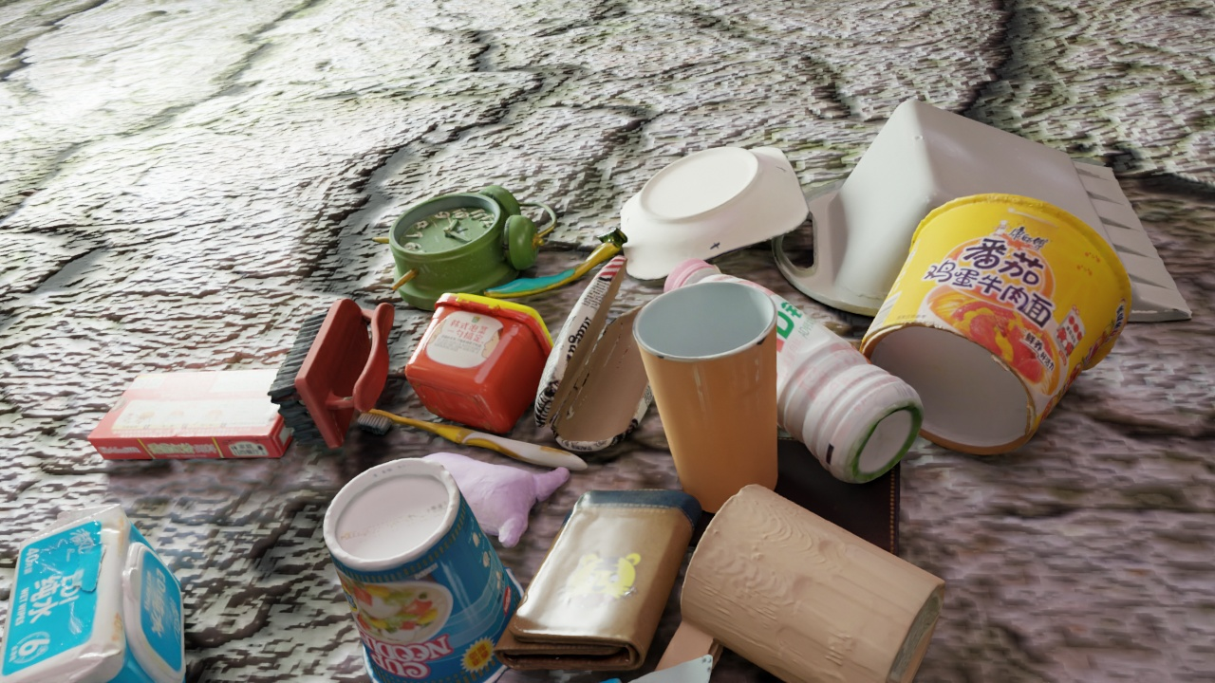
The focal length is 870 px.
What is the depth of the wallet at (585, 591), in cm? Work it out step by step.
Edges: (638, 489), (567, 670)
Actual span ≈ 10.7 cm
Span in the image = √((638 − 567)² + (670 − 489)²) = 194 px
Depth = focal length × actual span ÷ span in the image = 870 × 10.7 ÷ 194 = 48.0 cm
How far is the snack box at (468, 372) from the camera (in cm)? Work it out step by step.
Edges: (500, 299), (458, 423)
Actual span ≈ 9.5 cm
Span in the image = √((500 − 458)² + (423 − 299)²) = 131 px
Depth = focal length × actual span ÷ span in the image = 870 × 9.5 ÷ 131 = 63.1 cm
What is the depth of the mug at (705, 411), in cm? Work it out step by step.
Edges: (705, 283), (769, 489)
Actual span ≈ 12.5 cm
Span in the image = √((769 − 705)² + (489 − 283)²) = 216 px
Depth = focal length × actual span ÷ span in the image = 870 × 12.5 ÷ 216 = 50.3 cm
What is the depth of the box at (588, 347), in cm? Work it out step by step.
Edges: (624, 256), (544, 427)
Actual span ≈ 13.4 cm
Span in the image = √((624 − 544)² + (427 − 256)²) = 189 px
Depth = focal length × actual span ÷ span in the image = 870 × 13.4 ÷ 189 = 61.7 cm
